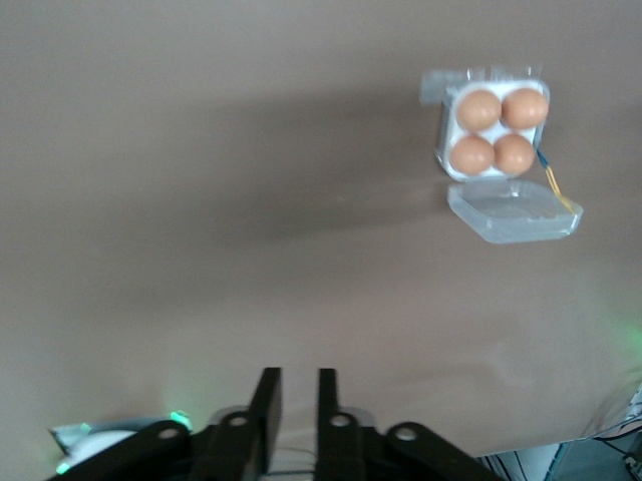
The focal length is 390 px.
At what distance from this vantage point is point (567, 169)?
475 mm

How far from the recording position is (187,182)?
1.370ft

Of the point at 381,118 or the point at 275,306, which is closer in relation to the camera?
the point at 381,118

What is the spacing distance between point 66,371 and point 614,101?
2.510ft

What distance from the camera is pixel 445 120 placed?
41.4cm

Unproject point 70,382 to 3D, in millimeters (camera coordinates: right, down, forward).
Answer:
(-354, 192, 538)

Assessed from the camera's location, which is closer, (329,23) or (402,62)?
(329,23)

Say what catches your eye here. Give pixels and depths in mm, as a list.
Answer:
- box [442,151]: 425 mm

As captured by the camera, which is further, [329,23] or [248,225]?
[248,225]

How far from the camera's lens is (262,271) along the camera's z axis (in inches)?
19.29

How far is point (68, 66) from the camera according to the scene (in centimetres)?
34.7

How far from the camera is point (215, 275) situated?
1.582 ft

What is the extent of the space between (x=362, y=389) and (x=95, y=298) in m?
0.415

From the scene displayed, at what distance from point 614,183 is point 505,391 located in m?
0.397

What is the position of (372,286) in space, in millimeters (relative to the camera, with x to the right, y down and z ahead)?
(66, 56, 528)

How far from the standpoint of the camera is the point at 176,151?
0.399 m

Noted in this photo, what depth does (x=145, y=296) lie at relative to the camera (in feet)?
1.590

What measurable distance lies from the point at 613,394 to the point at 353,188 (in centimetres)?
70.5
